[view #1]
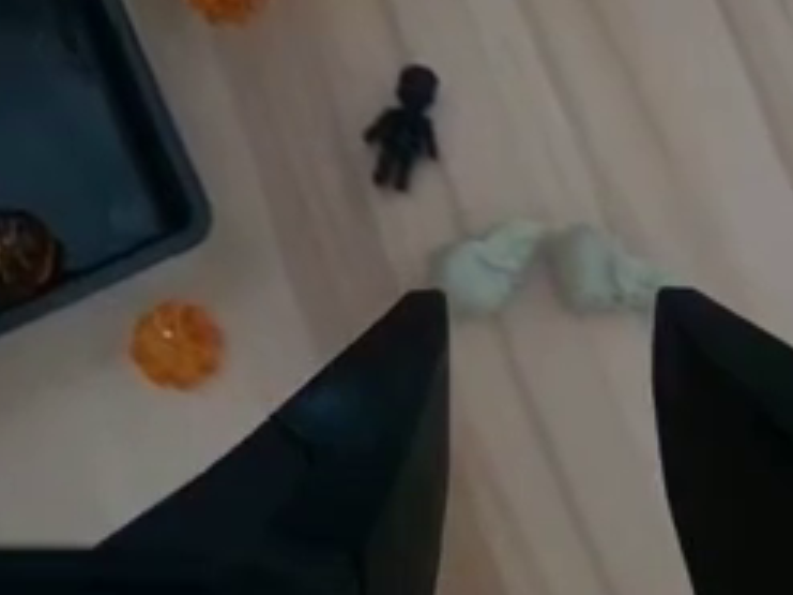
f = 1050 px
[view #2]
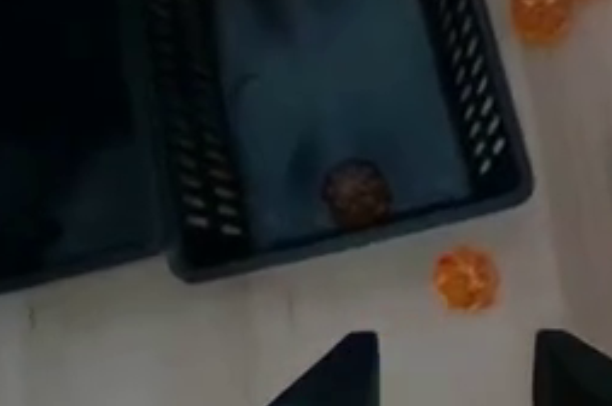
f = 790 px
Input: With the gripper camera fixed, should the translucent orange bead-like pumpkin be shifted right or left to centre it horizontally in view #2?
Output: left
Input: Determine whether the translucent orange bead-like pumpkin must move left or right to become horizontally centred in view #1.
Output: right
